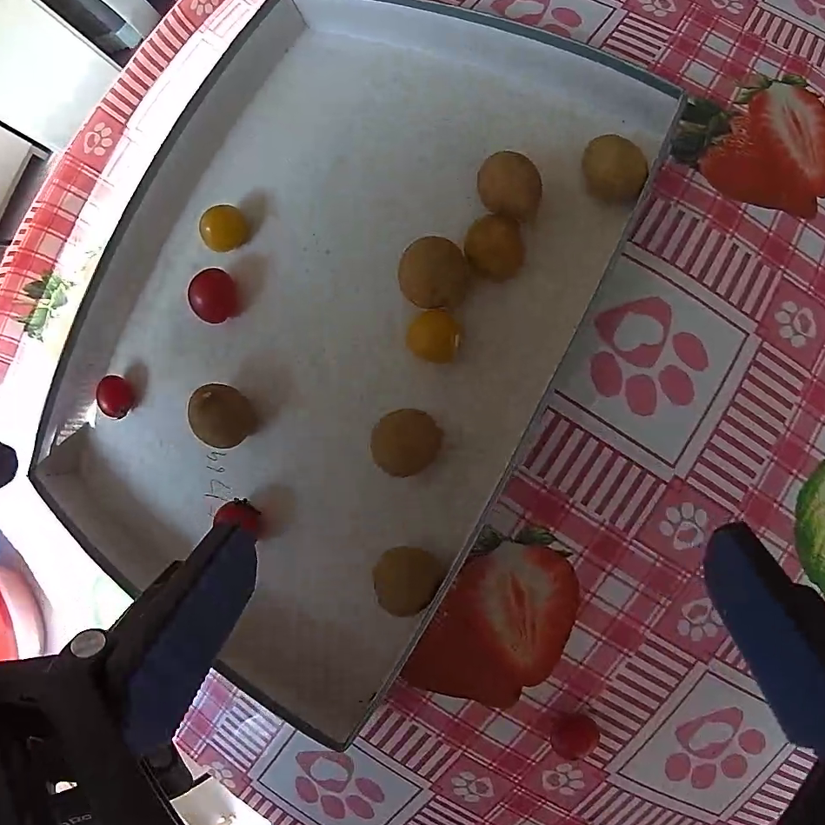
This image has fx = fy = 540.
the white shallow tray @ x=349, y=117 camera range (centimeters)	22.6
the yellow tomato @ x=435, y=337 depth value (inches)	7.6
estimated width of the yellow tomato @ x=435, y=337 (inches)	0.8
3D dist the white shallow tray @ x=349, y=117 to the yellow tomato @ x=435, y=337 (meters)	0.121
